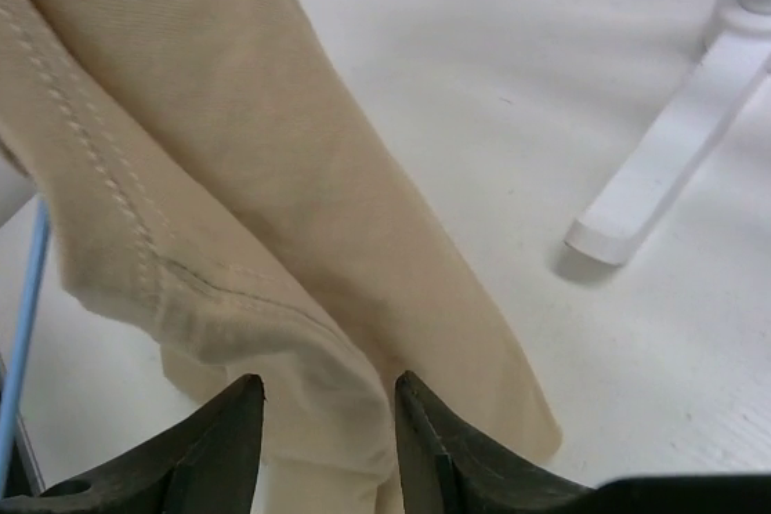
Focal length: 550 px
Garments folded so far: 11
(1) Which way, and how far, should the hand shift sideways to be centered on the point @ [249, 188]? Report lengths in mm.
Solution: left by 21
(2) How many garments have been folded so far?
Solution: 11 garments
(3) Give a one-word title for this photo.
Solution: Fabric
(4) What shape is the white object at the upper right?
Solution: It is a long, straight bar with a rounded end.
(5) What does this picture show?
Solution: A black gripper is close to a piece of tan stitched fabric hanging over a white surface.
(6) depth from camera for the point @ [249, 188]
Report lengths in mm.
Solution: 146
